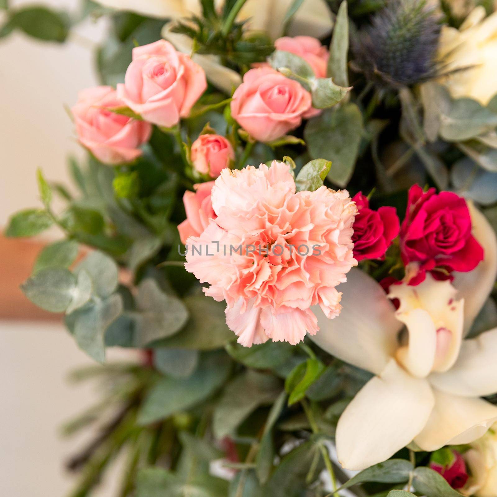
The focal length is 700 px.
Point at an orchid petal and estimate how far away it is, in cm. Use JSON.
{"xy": [383, 418], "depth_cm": 29.5}
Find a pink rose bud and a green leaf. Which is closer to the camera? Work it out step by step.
Pink rose bud: pixel (438, 233), depth ~ 28.7 cm
Green leaf: pixel (267, 441), depth ~ 34.2 cm
Comparison: 28.7 < 34.2
Answer: pink rose bud
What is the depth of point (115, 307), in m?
0.330
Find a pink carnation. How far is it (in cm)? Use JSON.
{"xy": [274, 253], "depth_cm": 25.6}
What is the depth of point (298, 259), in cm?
25.6
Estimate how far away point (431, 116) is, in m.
0.333
